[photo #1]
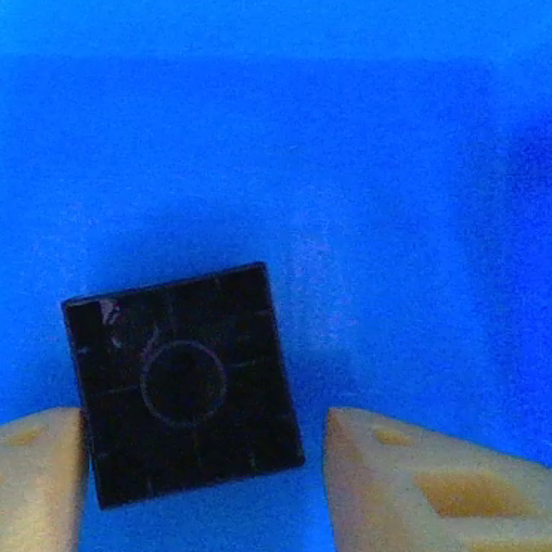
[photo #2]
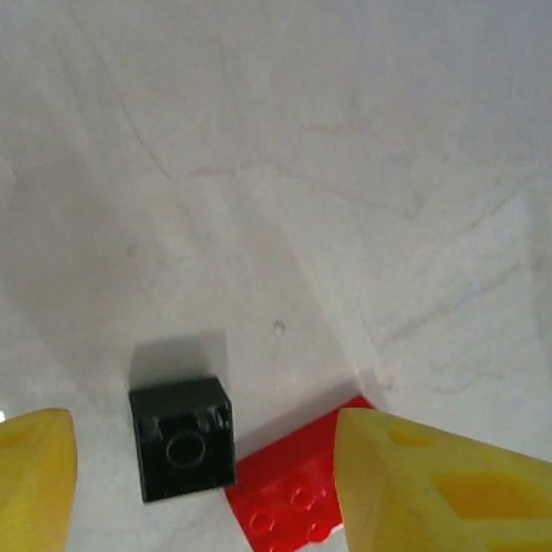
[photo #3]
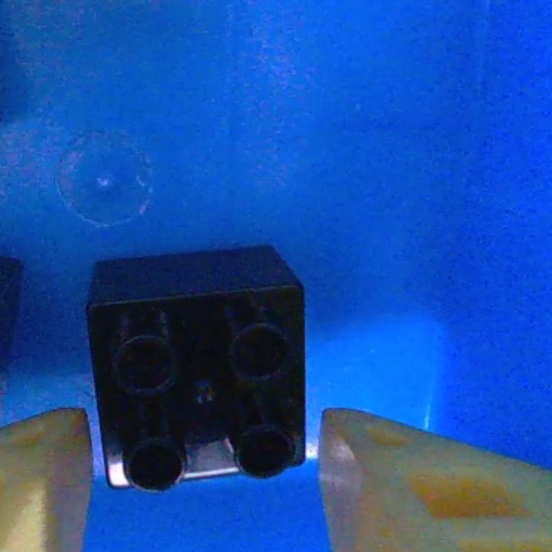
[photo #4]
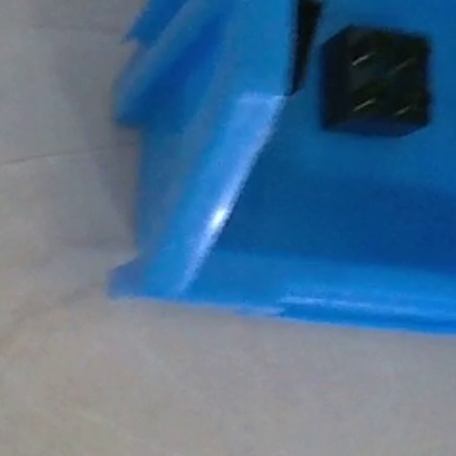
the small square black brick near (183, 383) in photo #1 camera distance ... 3.6 inches.
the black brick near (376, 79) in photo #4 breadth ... 1.5 inches.
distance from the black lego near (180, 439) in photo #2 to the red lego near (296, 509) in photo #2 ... 2.1 inches.
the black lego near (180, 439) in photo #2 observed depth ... 7.4 inches.
